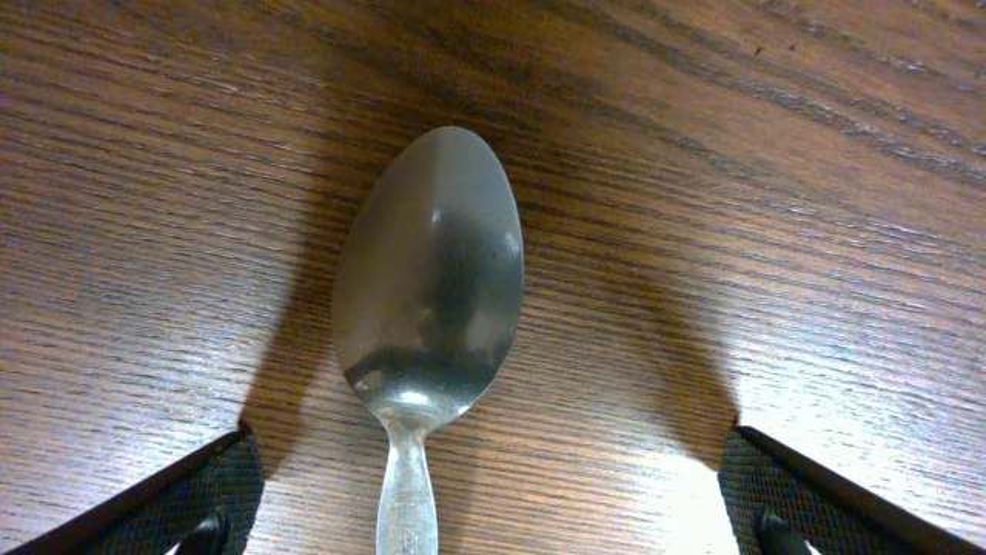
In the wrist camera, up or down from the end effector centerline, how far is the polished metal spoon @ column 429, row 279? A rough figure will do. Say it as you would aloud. Up forty-one millimetres
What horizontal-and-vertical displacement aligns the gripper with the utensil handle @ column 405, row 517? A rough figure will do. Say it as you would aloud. Left fourteen millimetres, down one millimetre
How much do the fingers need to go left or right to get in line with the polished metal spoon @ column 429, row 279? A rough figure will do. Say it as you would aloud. Left eight millimetres
